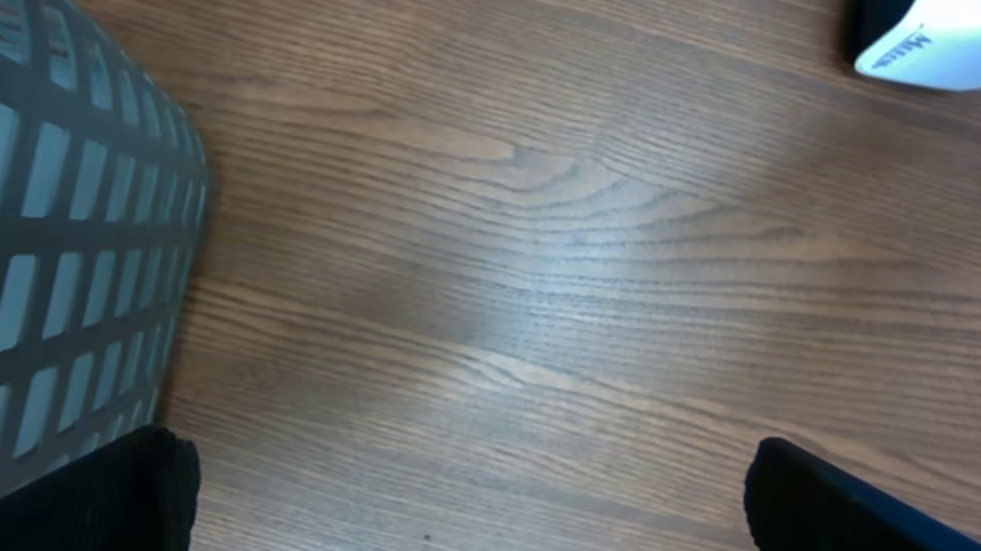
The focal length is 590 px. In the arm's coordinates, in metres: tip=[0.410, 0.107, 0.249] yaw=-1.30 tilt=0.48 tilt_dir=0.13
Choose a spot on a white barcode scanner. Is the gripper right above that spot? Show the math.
White barcode scanner: at (947, 33)
Going straight down, the gripper lands at: (434, 319)
Offset right in the image ≈ 0.268 m
Offset up in the image ≈ 0.159 m
Image right, in the arm's axes = (cos(yaw), sin(yaw)) = (cos(-1.30), sin(-1.30)) = (0.267, -0.964)
Image up, in the arm's axes = (-sin(yaw), cos(yaw)) = (0.964, 0.267)
Move = offset right × image right + offset up × image up = 0.268 × (0.267, -0.964) + 0.159 × (0.964, 0.267) = (0.225, -0.216) m
Goal = tip + move = (0.410, 0.107) + (0.225, -0.216) = (0.635, -0.109) m
Distance to move = √(0.225² + (-0.216)²) = 0.312 m
Lined up (within 0.02 m)? 0.312 ≥ 0.02, so no
